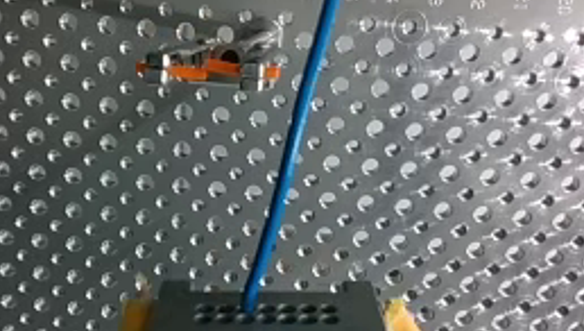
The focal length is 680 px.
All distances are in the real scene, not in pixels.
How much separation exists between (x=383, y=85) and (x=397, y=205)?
0.06 m

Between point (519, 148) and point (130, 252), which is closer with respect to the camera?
point (519, 148)

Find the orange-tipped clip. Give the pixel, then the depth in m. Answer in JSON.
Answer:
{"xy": [213, 64], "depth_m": 0.190}

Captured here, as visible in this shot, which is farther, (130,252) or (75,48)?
(130,252)

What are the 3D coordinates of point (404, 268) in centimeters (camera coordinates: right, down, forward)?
(6.1, 5.6, 37.0)

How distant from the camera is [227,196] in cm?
36.5

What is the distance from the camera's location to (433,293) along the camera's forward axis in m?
0.37

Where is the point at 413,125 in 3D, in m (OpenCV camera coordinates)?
(0.062, -0.020, 0.355)

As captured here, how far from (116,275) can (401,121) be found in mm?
179

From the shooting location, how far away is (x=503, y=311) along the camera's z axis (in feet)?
1.23

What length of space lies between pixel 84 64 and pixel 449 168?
0.20 metres

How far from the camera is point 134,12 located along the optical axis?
346 millimetres

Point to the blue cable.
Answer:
(290, 146)

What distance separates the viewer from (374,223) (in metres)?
0.36

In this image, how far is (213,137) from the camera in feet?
1.18

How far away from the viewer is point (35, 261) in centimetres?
38.0

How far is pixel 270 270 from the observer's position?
0.37 meters

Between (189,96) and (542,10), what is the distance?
0.575 feet

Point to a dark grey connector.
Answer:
[265, 329]
